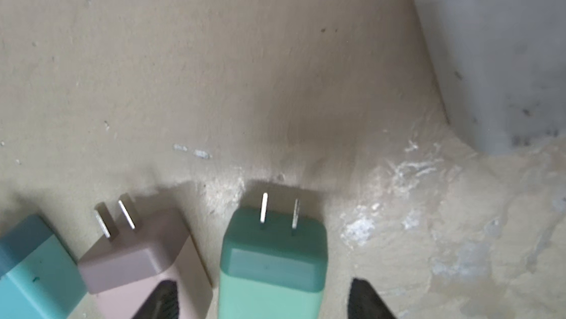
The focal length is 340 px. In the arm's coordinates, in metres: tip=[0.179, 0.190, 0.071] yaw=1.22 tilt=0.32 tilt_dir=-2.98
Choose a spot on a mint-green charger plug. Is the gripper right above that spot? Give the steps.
Mint-green charger plug: at (273, 285)
Going straight down, the gripper lands at: (278, 224)
Offset right in the image ≈ 0.000 m
Offset up in the image ≈ -0.017 m
Image right, in the arm's axes = (cos(yaw), sin(yaw)) = (cos(1.22), sin(1.22)) = (0.344, 0.939)
Image up, in the arm's axes = (-sin(yaw), cos(yaw)) = (-0.939, 0.344)
Move = offset right × image right + offset up × image up = 0.000 × (0.344, 0.939) + (-0.017) × (-0.939, 0.344) = (0.016, -0.006) m
Goal = tip + move = (0.179, 0.190) + (0.016, -0.006) = (0.195, 0.184) m
Distance to move = √(0.016² + (-0.006)²) = 0.017 m
Lined up (within 0.02 m)? 0.017 < 0.02, so yes
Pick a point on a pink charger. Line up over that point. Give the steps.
Pink charger: at (142, 262)
Going straight down, the gripper lands at: (278, 224)
Offset right in the image ≈ -0.054 m
Offset up in the image ≈ -0.013 m
Image right, in the arm's axes = (cos(yaw), sin(yaw)) = (cos(1.22), sin(1.22)) = (0.344, 0.939)
Image up, in the arm's axes = (-sin(yaw), cos(yaw)) = (-0.939, 0.344)
Move = offset right × image right + offset up × image up = -0.054 × (0.344, 0.939) + (-0.013) × (-0.939, 0.344) = (-0.006, -0.055) m
Goal = tip + move = (0.179, 0.190) + (-0.006, -0.055) = (0.173, 0.135) m
Distance to move = √((-0.006)² + (-0.055)²) = 0.055 m
Already lined up (within 0.02 m)? 0.055 ≥ 0.02, so no
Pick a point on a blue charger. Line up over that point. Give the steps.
Blue charger: at (16, 285)
Going straight down, the gripper lands at: (278, 224)
Offset right in the image ≈ -0.113 m
Offset up in the image ≈ -0.030 m
Image right, in the arm's axes = (cos(yaw), sin(yaw)) = (cos(1.22), sin(1.22)) = (0.344, 0.939)
Image up, in the arm's axes = (-sin(yaw), cos(yaw)) = (-0.939, 0.344)
Move = offset right × image right + offset up × image up = -0.113 × (0.344, 0.939) + (-0.030) × (-0.939, 0.344) = (-0.011, -0.116) m
Goal = tip + move = (0.179, 0.190) + (-0.011, -0.116) = (0.168, 0.074) m
Distance to move = √((-0.011)² + (-0.116)²) = 0.117 m
Already lined up (within 0.02 m)? 0.117 ≥ 0.02, so no
